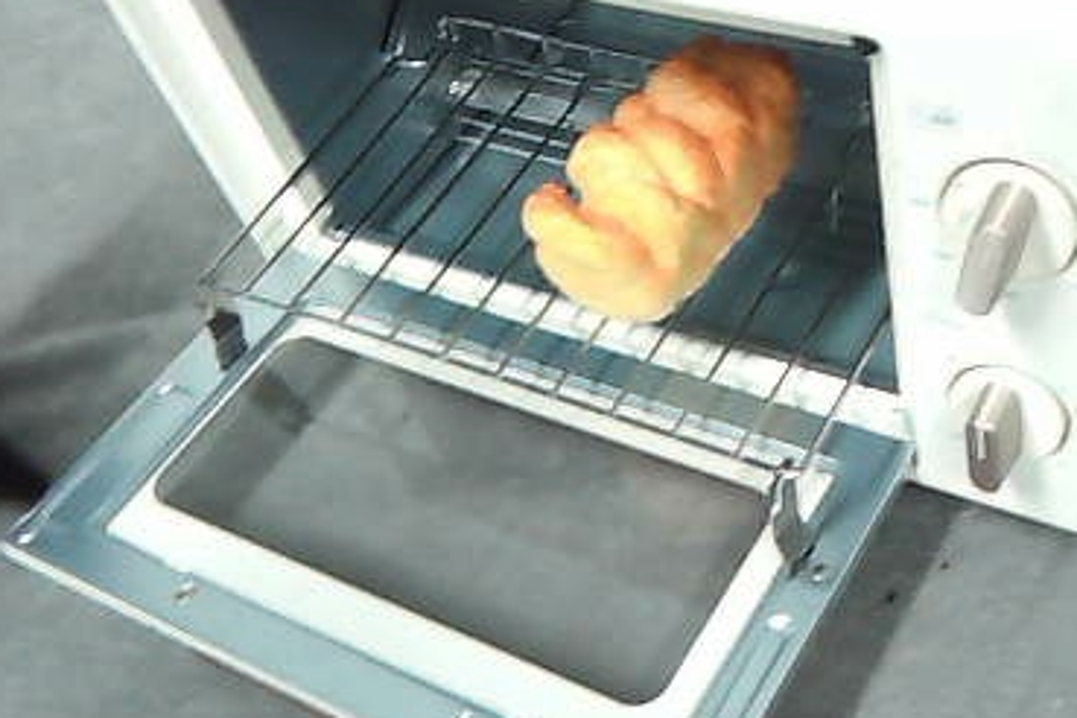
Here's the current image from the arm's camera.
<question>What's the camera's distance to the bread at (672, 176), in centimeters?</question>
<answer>41.5cm.</answer>
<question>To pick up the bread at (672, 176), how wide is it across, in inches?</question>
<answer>2.2in.</answer>
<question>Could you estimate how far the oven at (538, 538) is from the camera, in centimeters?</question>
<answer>49.6cm.</answer>
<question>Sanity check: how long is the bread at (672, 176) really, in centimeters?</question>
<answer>10.9cm.</answer>
